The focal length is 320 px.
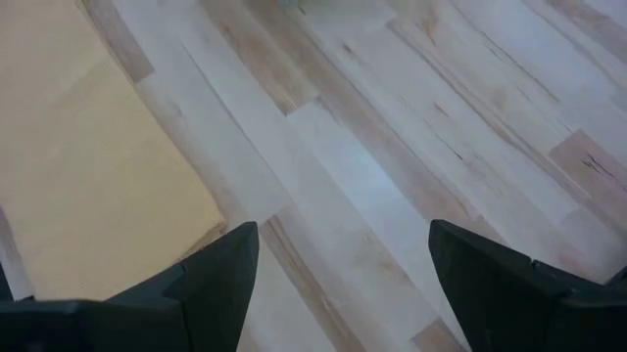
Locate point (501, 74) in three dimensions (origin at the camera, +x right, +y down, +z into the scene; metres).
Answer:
(0.194, -0.108, 0.329)

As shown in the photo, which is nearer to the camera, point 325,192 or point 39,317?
point 39,317

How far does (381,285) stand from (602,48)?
1.093ft

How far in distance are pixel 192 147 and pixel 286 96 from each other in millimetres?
114

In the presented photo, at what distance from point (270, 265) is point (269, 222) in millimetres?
40

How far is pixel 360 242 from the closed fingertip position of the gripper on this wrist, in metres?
0.190

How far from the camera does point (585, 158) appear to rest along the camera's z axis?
296mm

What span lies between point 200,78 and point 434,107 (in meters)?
0.258

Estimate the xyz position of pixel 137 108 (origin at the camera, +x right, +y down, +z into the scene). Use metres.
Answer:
(-0.192, -0.076, 0.343)

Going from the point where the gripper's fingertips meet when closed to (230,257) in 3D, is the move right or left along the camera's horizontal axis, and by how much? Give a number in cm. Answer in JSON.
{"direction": "left", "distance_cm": 3.1}

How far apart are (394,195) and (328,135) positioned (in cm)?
8.9

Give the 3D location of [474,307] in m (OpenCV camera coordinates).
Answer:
(0.041, 0.034, 0.082)

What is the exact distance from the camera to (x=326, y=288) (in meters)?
0.283

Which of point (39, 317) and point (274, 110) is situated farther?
point (274, 110)

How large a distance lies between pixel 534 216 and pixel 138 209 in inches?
14.52

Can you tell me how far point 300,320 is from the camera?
277mm

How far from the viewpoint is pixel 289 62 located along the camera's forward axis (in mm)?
356

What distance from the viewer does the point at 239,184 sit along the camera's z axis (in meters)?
0.319

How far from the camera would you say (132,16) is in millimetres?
398

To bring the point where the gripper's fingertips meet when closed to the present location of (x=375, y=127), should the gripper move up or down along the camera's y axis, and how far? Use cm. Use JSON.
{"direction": "up", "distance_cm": 7.0}

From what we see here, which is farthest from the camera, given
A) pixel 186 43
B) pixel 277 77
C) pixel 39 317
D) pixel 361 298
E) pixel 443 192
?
pixel 186 43

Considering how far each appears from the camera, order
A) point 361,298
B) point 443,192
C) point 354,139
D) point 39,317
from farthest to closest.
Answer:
point 354,139, point 443,192, point 361,298, point 39,317

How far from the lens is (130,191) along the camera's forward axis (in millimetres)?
314

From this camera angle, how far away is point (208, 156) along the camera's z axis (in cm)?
33.1

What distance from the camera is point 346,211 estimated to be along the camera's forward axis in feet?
0.989

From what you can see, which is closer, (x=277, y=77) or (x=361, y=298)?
(x=361, y=298)

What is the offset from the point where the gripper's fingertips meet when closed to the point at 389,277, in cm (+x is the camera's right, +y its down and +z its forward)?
(5.5, 6.9, 17.2)
